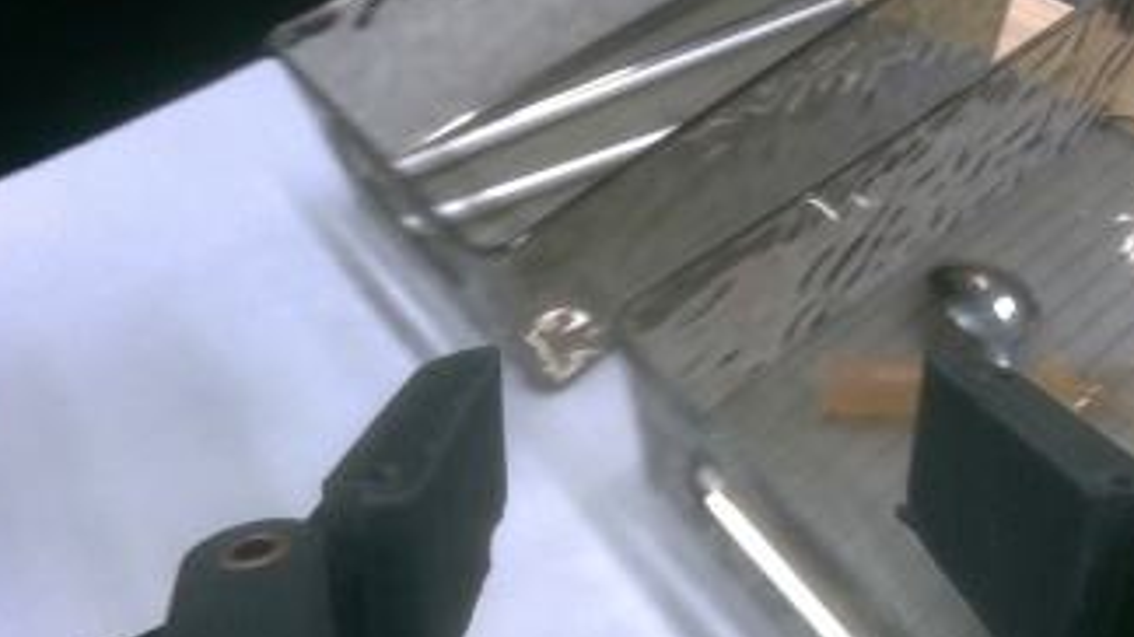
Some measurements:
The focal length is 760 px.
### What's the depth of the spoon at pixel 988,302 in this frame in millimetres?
approximately 264 mm

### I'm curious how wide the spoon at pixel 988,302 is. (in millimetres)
approximately 35 mm

